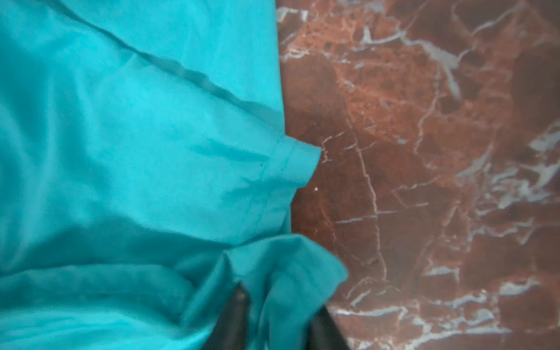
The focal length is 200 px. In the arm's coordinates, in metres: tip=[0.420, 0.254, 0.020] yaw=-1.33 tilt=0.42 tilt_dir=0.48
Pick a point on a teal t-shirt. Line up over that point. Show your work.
Teal t-shirt: at (136, 136)
Where the gripper would land: (272, 283)
Offset right in the image: about -0.065 m
Offset up in the image: about 0.067 m
Image right, in the arm's axes = (cos(yaw), sin(yaw)) = (cos(-1.33), sin(-1.33)) = (0.238, -0.971)
Image up, in the arm's axes = (-sin(yaw), cos(yaw)) = (0.971, 0.238)
Move = offset right * image right + offset up * image up = -0.065 * (0.238, -0.971) + 0.067 * (0.971, 0.238) = (0.050, 0.079) m
New position = tip + move = (0.420, 0.254) + (0.050, 0.079) = (0.470, 0.333) m
Length of the move = sqrt(0.050^2 + 0.079^2) = 0.093 m
Lined up already (within 0.02 m)? 0.093 >= 0.02, so no
